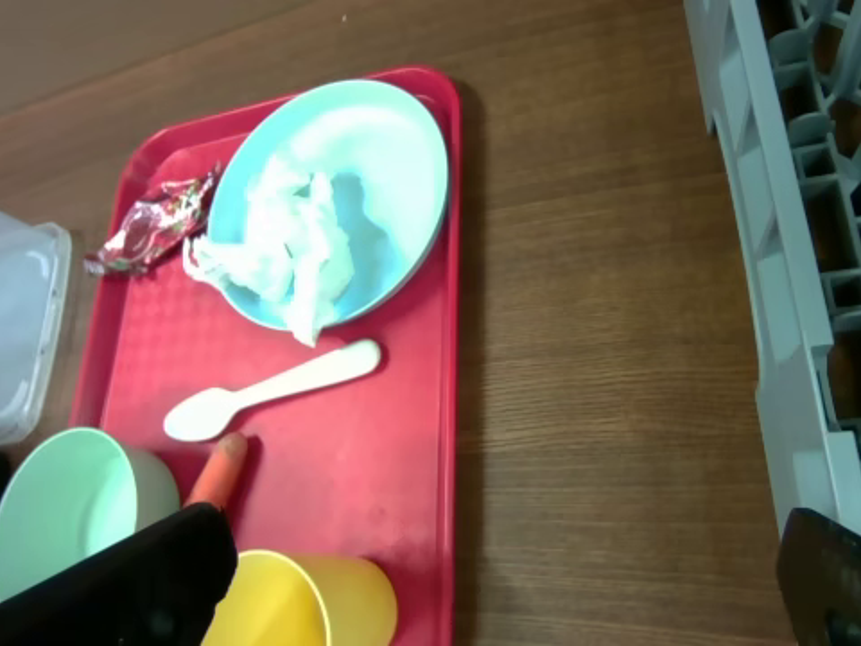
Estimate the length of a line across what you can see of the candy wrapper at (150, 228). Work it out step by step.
True size ≈ 12.5 cm
Edge pixels: (94, 274), (220, 173)
Size in the image = √((220 − 94)² + (274 − 173)²) = 161 px
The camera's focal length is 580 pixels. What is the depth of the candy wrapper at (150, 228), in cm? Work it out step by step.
Distance = focal length × true size / size in the image = 580 × 12.5 / 161 = 45.0 cm
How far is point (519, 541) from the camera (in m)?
0.308
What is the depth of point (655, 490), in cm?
29.4
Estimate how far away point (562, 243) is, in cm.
35.0
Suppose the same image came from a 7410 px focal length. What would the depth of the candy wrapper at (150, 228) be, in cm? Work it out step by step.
Distance = focal length × true size / size in the image = 7410 × 12.5 / 161 = 575.3 cm
